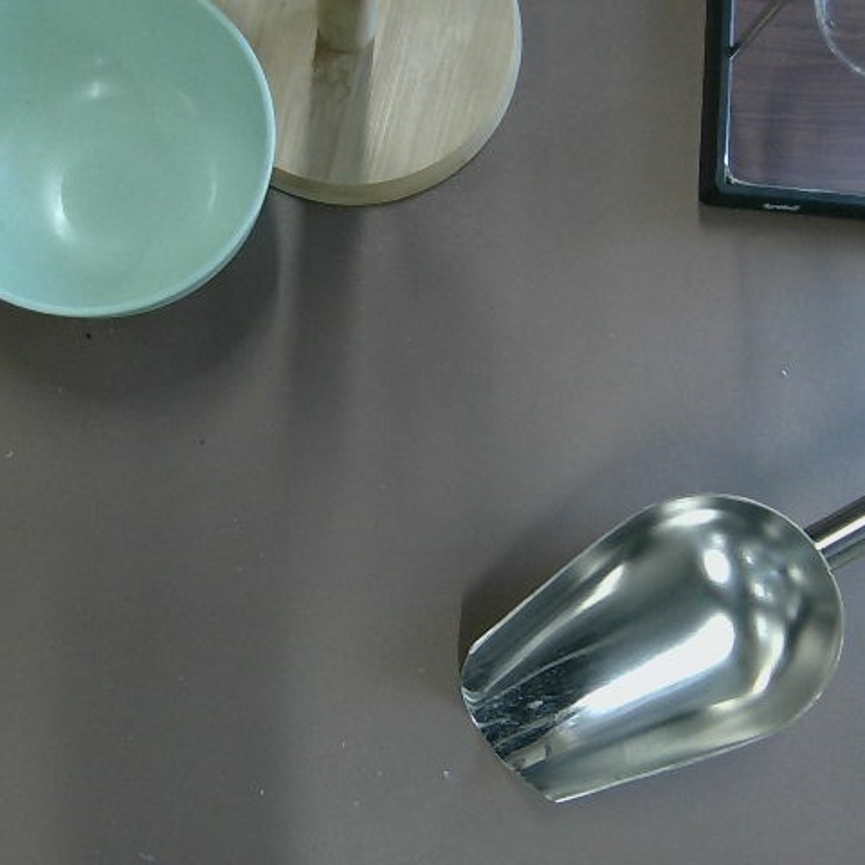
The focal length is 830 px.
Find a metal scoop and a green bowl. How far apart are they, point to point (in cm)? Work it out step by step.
Metal scoop: at (685, 638), depth ≈ 35.5 cm
Green bowl: at (85, 143), depth ≈ 39.5 cm
Difference across the image ≈ 35.3 cm
Depth difference = 39.5 - 35.5 = 4.0 cm
Straight-line distance = sqrt(difference across the image^2 + depth difference^2) = sqrt(35.3^2 + 4.0^2) = 35.5 cm
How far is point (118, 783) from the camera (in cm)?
36.5
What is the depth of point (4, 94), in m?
0.378
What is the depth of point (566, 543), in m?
0.387
